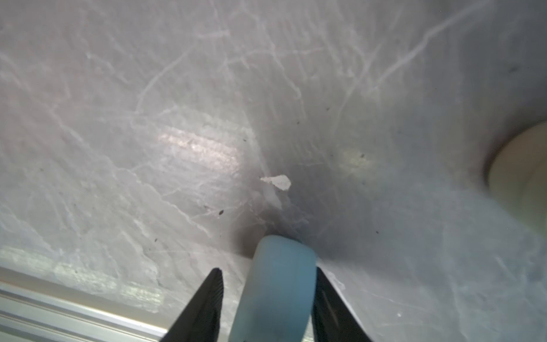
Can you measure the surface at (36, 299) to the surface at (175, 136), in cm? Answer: 19 centimeters.
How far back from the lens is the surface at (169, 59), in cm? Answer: 7 centimeters.
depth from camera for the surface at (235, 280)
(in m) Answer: 0.12 meters.
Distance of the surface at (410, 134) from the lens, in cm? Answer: 8 centimeters.
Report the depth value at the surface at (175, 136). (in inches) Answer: 3 inches.
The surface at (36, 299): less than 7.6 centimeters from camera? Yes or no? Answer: No.
